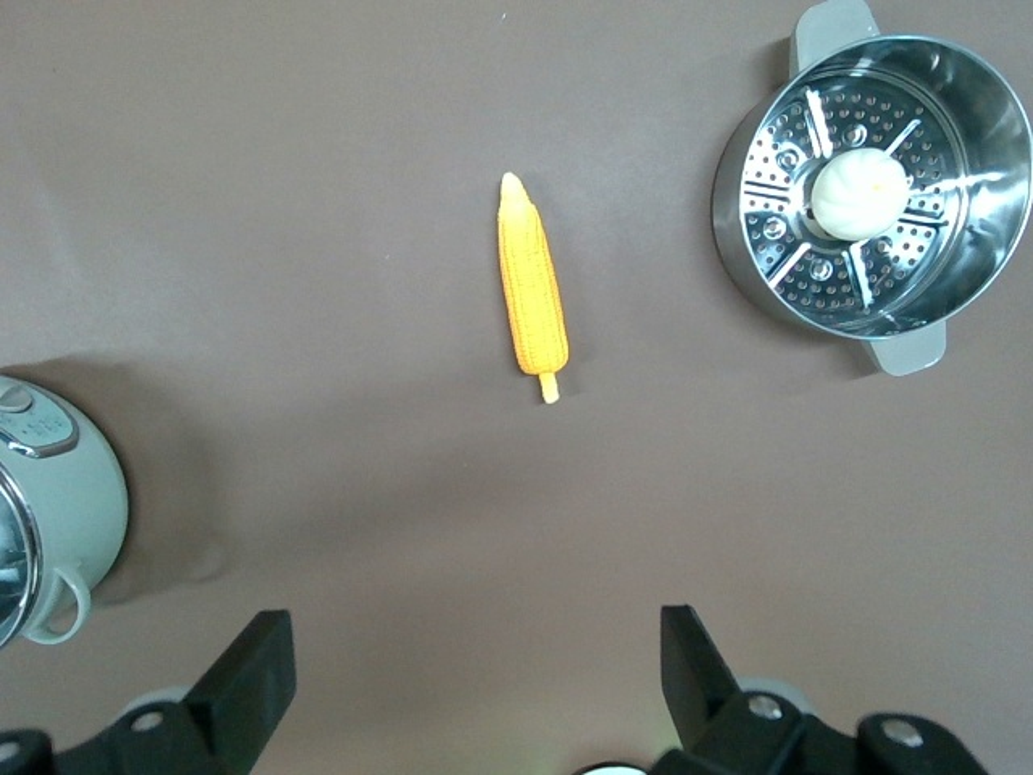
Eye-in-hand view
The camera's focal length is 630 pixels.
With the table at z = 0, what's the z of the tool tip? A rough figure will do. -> The drop is 0.45 metres.
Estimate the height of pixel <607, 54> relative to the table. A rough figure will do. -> Its height is 0.00 metres.
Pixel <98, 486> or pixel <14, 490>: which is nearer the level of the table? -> Pixel <98, 486> is lower.
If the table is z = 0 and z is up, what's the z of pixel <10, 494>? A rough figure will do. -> It's 0.14 metres up.
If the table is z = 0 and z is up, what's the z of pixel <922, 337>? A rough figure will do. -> Its height is 0.06 metres.
